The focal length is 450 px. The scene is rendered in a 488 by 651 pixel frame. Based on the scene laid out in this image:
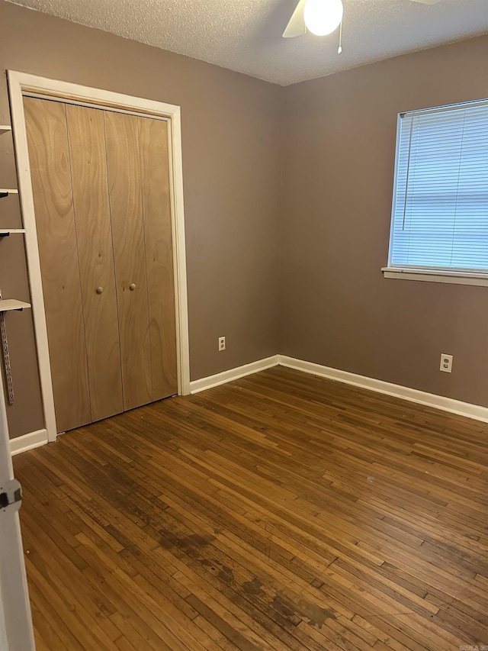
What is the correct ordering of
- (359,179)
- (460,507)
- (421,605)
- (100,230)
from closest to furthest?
(421,605) → (460,507) → (100,230) → (359,179)

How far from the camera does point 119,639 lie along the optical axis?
1492 millimetres

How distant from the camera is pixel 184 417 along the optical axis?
10.4ft

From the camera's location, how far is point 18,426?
269cm

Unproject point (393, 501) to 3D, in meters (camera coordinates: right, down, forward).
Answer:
(0.75, 0.88, 2.24)

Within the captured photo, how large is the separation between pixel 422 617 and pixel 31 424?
230 cm

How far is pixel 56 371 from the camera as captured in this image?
9.27 feet

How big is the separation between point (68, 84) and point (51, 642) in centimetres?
271

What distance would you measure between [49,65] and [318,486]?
2741 millimetres

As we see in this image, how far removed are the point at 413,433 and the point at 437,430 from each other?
0.17m

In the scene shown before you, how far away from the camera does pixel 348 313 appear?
374 cm

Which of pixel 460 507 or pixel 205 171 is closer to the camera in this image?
pixel 460 507

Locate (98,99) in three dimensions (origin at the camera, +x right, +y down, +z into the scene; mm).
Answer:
(-888, -1380, 2734)

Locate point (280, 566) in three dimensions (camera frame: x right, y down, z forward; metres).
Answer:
(0.15, 0.98, 1.81)

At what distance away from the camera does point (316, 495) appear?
7.47 feet

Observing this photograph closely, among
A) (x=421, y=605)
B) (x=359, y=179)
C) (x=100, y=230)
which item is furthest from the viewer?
(x=359, y=179)

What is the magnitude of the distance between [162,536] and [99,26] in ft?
9.19

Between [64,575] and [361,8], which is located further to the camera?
[361,8]

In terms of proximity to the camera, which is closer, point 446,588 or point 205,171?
point 446,588

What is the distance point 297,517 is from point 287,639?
2.12 feet

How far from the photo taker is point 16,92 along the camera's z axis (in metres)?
2.40

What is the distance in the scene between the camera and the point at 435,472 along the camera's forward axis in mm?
2482

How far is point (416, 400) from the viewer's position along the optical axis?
135 inches
